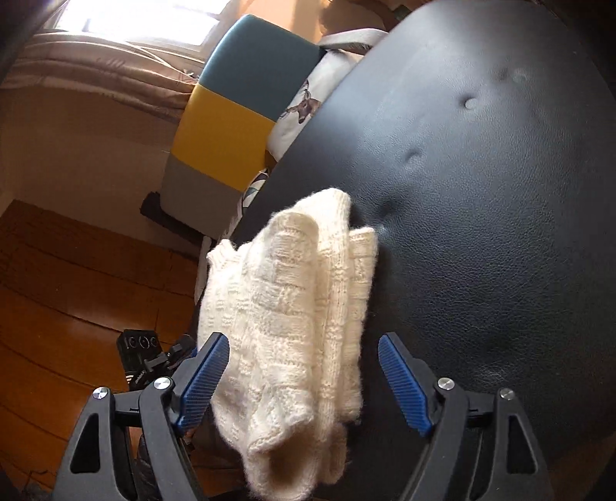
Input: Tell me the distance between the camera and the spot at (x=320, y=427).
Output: Roughly 5.3 inches from the viewpoint.
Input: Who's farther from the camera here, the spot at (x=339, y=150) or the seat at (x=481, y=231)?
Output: The spot at (x=339, y=150).
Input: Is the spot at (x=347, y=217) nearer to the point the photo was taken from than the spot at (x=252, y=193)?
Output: Yes
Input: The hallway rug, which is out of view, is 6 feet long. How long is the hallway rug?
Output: 6 feet long
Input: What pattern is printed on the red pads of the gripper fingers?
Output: The pads on the gripper fingers are blue, not red, and have no printed pattern.
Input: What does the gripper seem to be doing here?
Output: It seems to be reaching to pick up or fold a knitted item lying on a black padded surface.
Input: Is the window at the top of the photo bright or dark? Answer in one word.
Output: Bright
